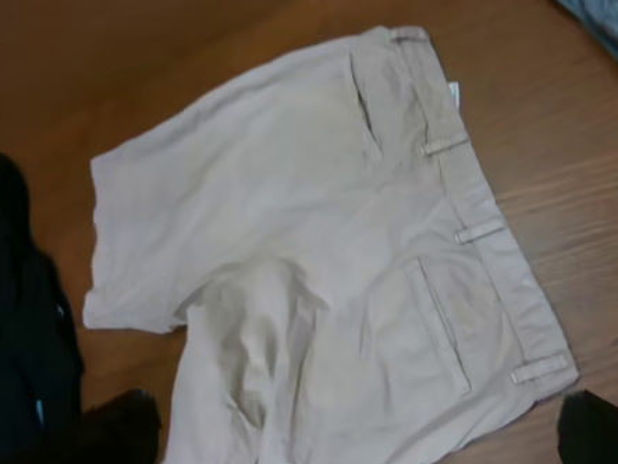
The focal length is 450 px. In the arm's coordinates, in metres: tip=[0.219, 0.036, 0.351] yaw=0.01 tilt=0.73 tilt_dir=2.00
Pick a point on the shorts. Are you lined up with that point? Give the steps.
Shorts: at (333, 251)
Going straight down, the gripper lands at: (489, 367)
Offset right in the picture ≈ -0.165 m
Offset up in the picture ≈ 0.125 m
Picture right, in the arm's axes = (cos(yaw), sin(yaw)) = (cos(0.01), sin(0.01)) = (1.000, 0.010)
Picture up, in the arm's axes = (-sin(yaw), cos(yaw)) = (-0.010, 1.000)
Move = offset right × picture right + offset up × picture up = -0.165 × (1.000, 0.010) + 0.125 × (-0.010, 1.000) = (-0.166, 0.123) m
Target = tip + move = (0.219, 0.036) + (-0.166, 0.123) = (0.053, 0.159) m
Length of the move = √((-0.166)² + 0.123²) = 0.207 m
Lined up (within 0.02 m)? 0.207 ≥ 0.02, so no
